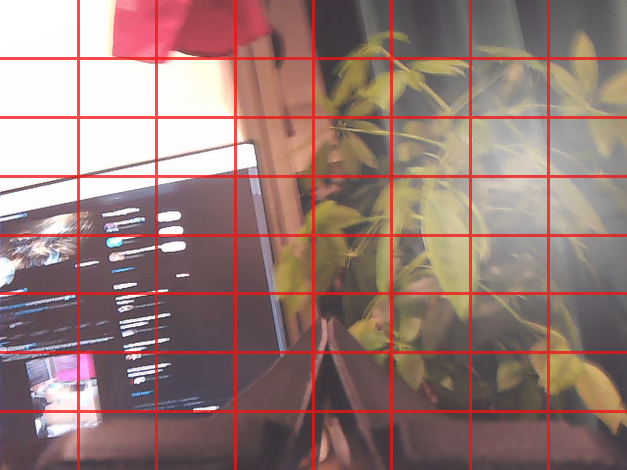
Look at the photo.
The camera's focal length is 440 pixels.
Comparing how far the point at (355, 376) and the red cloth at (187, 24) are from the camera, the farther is the red cloth at (187, 24).
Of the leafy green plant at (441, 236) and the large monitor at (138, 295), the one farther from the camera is the large monitor.
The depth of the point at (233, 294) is 52.4 centimetres.
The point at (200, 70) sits 57.3 centimetres from the camera.
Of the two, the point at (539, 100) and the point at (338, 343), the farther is the point at (539, 100).
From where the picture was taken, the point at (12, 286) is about 55.5 centimetres away.
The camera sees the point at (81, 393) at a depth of 54.4 centimetres.
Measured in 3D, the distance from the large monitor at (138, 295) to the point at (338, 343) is 48.2 centimetres.
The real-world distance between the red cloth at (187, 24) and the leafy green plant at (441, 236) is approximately 39.5 centimetres.
